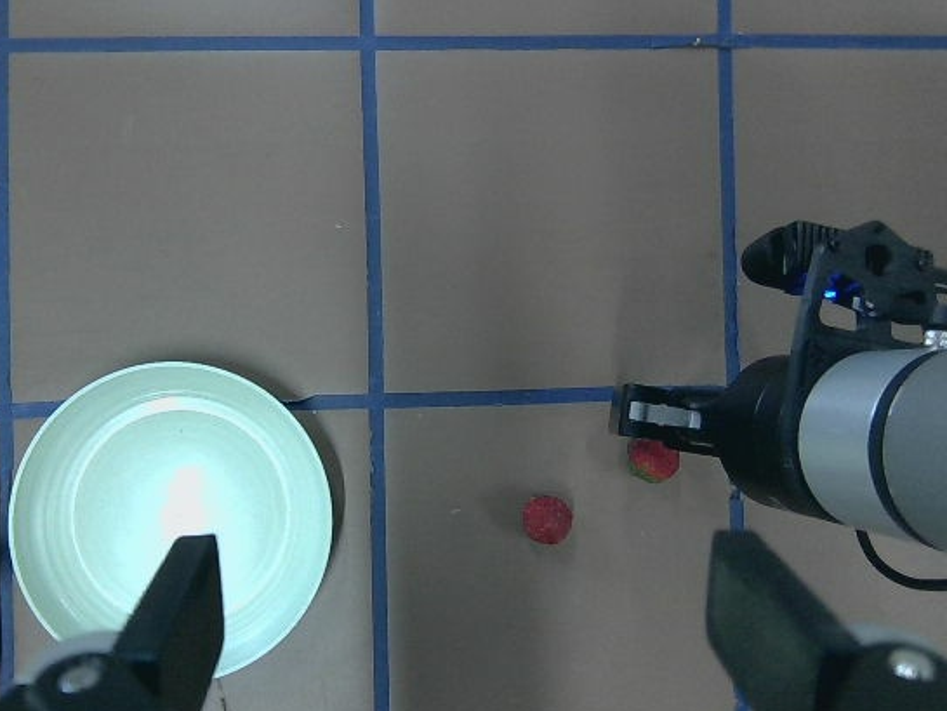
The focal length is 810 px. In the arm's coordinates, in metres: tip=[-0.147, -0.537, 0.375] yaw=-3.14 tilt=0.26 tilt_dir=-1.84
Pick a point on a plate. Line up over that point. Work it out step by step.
Plate: pixel (160, 452)
Spot straight below the gripper: (396, 442)
Gap right in the picture ≈ -0.150 m
Gap up in the picture ≈ -0.004 m
Picture right, in the arm's axes = (cos(yaw), sin(yaw)) = (cos(-3.14), sin(-3.14)) = (-1.000, -0.002)
Picture up, in the arm's axes = (-sin(yaw), cos(yaw)) = (0.002, -1.000)
Move = gap right * picture right + gap up * picture up = -0.150 * (-1.000, -0.002) + (-0.004) * (0.002, -1.000) = (0.150, 0.004) m
New position = tip + move = (-0.147, -0.537) + (0.150, 0.004) = (0.003, -0.533) m
Length of the move = sqrt(0.150^2 + 0.004^2) = 0.150 m
Lined up before moving (within 0.02 m)? 0.150 >= 0.02, so no
